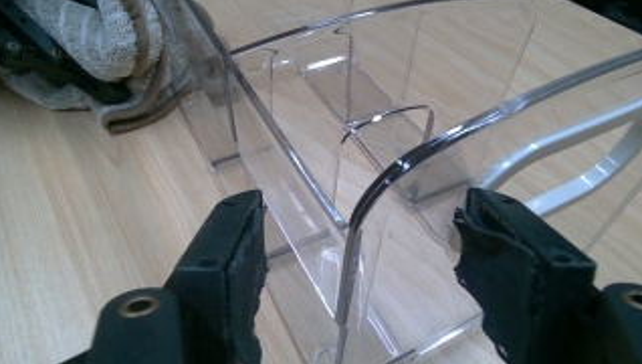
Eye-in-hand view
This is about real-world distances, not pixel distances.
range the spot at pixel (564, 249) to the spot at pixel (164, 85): 282 millimeters
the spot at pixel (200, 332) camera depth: 73 millimeters
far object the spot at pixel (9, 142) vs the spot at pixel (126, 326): The spot at pixel (9, 142)
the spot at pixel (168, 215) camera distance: 249 millimeters
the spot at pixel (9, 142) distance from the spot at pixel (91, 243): 109 millimeters
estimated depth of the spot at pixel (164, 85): 300 millimeters
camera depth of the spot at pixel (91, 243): 234 millimeters
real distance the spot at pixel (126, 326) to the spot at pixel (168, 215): 197 millimeters
